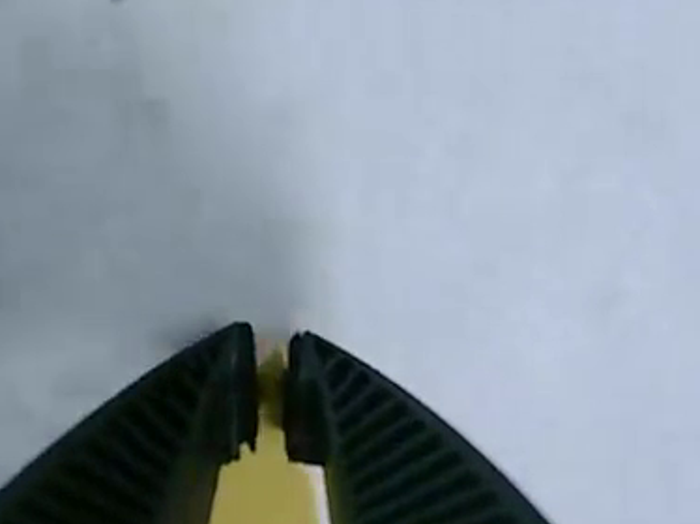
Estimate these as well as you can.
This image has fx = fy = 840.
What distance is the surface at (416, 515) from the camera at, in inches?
3.7
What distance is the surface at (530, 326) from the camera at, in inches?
5.8
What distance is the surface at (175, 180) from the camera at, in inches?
5.1
